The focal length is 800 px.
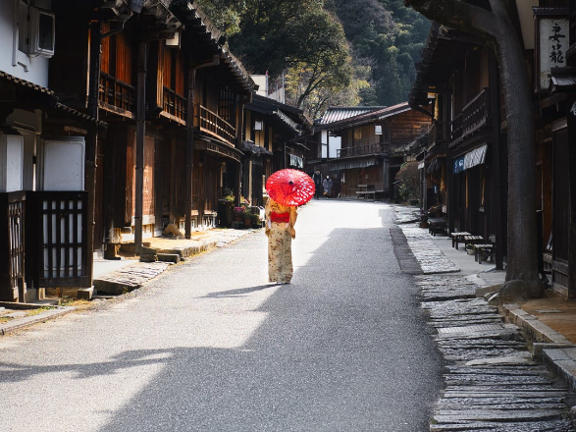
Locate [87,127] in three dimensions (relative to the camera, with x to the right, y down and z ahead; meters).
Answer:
(-3.78, -1.68, 14.99)

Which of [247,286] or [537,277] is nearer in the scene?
[537,277]

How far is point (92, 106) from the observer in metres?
15.5

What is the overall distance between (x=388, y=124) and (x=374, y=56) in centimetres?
1155

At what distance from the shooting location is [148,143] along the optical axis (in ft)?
75.0

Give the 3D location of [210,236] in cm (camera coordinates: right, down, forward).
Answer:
(-251, 65, 2577)

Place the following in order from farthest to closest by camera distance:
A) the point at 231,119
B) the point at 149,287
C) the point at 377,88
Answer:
the point at 377,88 > the point at 231,119 > the point at 149,287

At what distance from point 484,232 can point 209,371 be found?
54.3 feet

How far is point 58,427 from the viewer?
5.67 metres

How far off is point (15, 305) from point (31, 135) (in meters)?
3.09

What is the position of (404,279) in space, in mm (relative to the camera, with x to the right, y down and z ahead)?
(2299, 1247, 15737)

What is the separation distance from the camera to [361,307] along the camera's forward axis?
478 inches

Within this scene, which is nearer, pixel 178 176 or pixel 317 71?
pixel 178 176

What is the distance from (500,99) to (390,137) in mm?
42866

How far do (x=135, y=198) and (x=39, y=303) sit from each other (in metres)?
7.68

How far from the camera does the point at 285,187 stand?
49.6ft

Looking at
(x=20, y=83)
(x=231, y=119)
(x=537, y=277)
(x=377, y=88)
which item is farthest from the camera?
(x=377, y=88)

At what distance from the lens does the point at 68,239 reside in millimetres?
12753

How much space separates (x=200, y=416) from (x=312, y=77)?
53154mm

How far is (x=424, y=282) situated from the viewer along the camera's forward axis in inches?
588

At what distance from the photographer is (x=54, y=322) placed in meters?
10.6

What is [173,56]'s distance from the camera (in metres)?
24.7

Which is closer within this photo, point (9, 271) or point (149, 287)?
point (9, 271)
